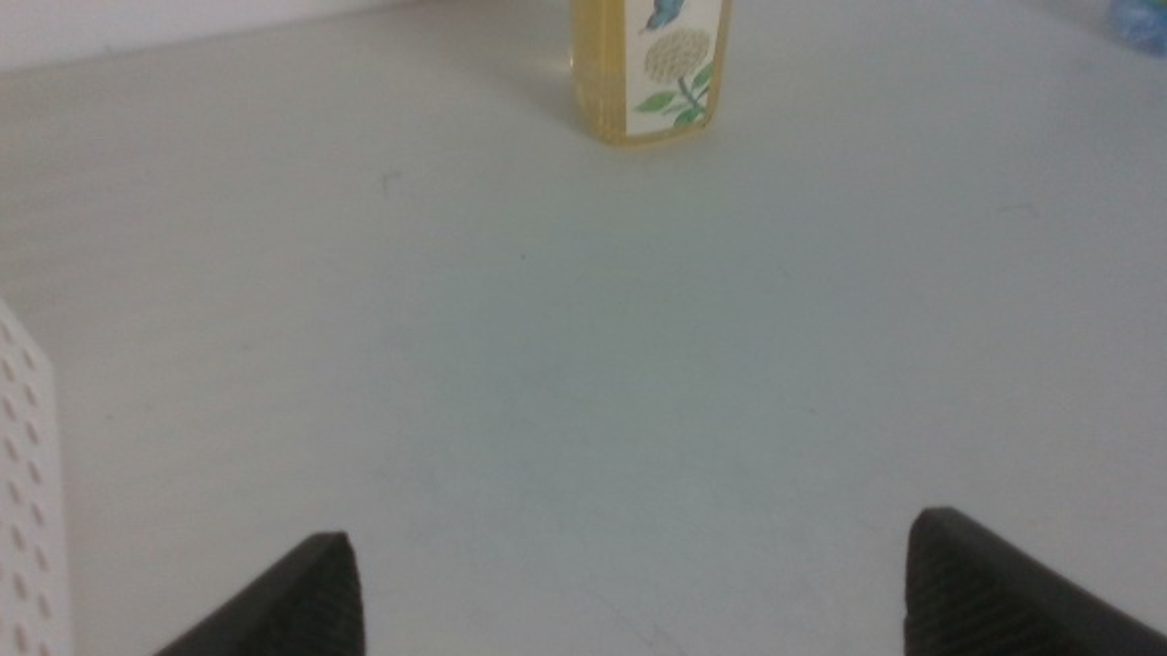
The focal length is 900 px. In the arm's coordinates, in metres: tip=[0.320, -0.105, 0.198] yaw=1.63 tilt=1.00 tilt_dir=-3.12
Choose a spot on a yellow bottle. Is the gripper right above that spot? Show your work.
Yellow bottle: pixel (652, 72)
Spot straight below the gripper: below the picture
Error right in the picture ≈ 0.023 m
Error up in the picture ≈ 0.264 m
Picture right, in the arm's axes = (cos(yaw), sin(yaw)) = (cos(1.63), sin(1.63)) = (-0.059, 0.998)
Picture up, in the arm's axes = (-sin(yaw), cos(yaw)) = (-0.998, -0.059)
Move = error right × picture right + error up × picture up = 0.023 × (-0.059, 0.998) + 0.264 × (-0.998, -0.059) = (-0.265, 0.007) m
Goal = tip + move = (0.320, -0.105) + (-0.265, 0.007) = (0.055, -0.098) m
Distance to move = √((-0.265)² + 0.007²) = 0.265 m
Lined up (within 0.02 m)? 0.265 ≥ 0.02, so no
